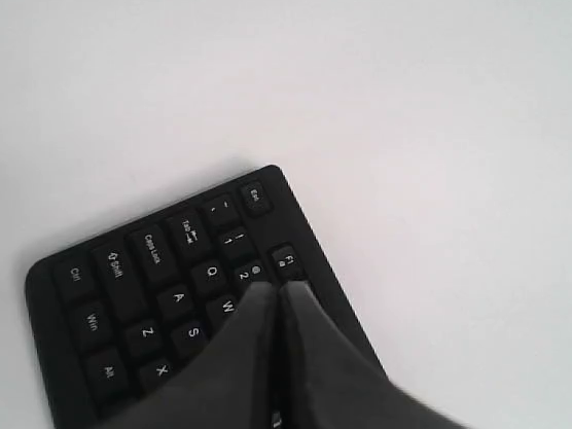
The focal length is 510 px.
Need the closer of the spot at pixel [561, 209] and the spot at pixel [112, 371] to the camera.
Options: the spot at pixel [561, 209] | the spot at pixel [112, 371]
the spot at pixel [112, 371]
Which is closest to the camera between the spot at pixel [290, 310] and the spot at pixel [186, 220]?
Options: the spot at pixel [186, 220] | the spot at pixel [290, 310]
the spot at pixel [290, 310]
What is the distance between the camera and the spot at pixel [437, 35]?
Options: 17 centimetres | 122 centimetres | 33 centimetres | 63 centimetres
33 centimetres
